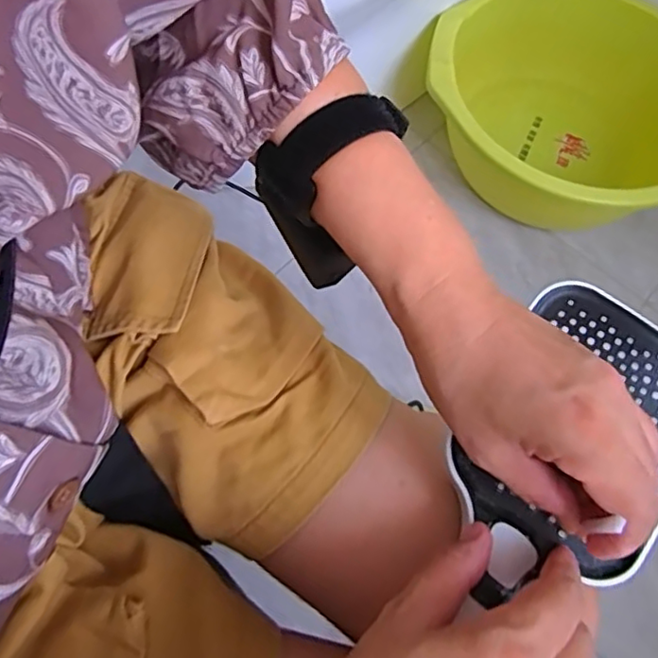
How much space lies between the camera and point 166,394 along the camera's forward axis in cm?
31.2

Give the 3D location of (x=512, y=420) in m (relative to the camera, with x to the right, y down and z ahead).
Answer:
(0.069, 0.031, 0.229)

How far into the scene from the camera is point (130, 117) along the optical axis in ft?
0.81

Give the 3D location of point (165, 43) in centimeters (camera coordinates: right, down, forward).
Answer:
(-7.5, -13.3, 26.1)

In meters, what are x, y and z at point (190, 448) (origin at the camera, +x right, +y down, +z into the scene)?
(-0.066, 0.054, 0.314)

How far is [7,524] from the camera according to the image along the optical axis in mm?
228

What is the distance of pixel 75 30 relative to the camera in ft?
0.70

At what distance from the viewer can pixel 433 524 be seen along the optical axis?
0.30m

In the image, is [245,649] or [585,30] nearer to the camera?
[245,649]

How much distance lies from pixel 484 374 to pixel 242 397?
126mm

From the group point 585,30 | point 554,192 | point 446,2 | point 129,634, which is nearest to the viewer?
point 129,634

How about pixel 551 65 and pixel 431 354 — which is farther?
pixel 551 65

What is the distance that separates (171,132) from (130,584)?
0.21m

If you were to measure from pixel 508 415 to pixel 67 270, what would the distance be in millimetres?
201

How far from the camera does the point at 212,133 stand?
0.26 metres

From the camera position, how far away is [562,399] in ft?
0.72

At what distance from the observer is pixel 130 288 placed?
1.062 ft

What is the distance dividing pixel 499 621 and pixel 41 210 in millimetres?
226

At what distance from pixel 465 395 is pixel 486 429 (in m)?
0.01

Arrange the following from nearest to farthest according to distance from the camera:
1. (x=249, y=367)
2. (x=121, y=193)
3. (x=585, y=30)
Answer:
(x=249, y=367) < (x=121, y=193) < (x=585, y=30)

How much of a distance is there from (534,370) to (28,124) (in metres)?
0.22

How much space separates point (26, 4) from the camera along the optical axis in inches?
8.04

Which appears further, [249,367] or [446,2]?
[446,2]
